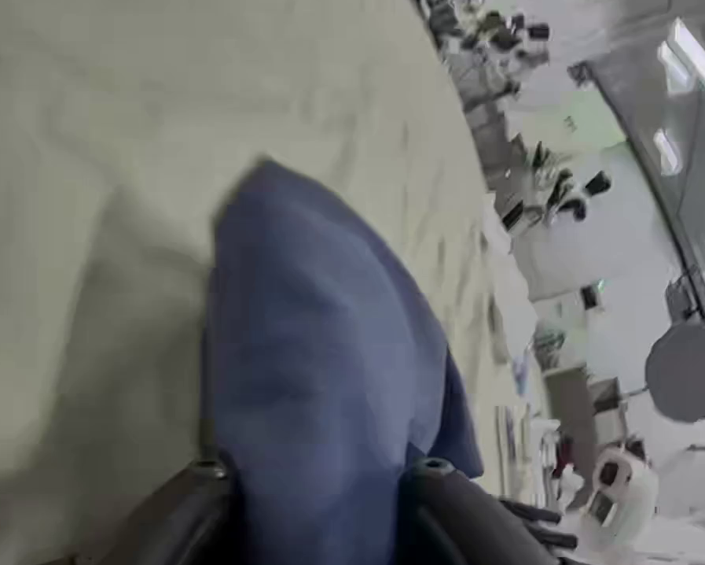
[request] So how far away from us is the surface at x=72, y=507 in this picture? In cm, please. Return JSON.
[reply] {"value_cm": 8.1}
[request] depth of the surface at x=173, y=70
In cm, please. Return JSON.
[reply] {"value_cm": 14.5}
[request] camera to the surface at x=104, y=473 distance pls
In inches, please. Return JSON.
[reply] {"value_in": 3.6}
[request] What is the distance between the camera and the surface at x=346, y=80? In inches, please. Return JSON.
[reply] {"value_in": 13.0}
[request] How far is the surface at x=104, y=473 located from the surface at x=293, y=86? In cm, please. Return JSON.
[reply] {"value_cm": 21.6}
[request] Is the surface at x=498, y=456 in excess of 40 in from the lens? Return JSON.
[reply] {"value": false}
